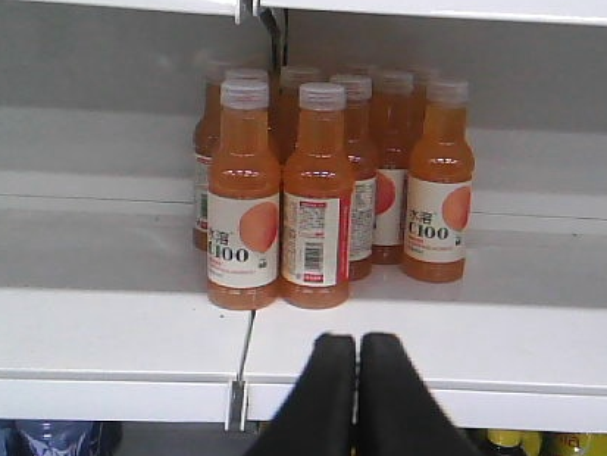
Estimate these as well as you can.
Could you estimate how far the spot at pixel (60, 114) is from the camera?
Approximately 84.2 centimeters
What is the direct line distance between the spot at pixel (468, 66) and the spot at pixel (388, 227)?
Approximately 21.8 centimeters
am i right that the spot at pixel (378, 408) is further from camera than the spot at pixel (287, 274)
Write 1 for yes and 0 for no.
0
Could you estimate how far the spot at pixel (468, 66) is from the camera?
Approximately 81.0 centimeters
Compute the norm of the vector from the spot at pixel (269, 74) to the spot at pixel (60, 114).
Approximately 29.0 centimeters
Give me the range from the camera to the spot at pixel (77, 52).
Approximately 81.5 centimeters
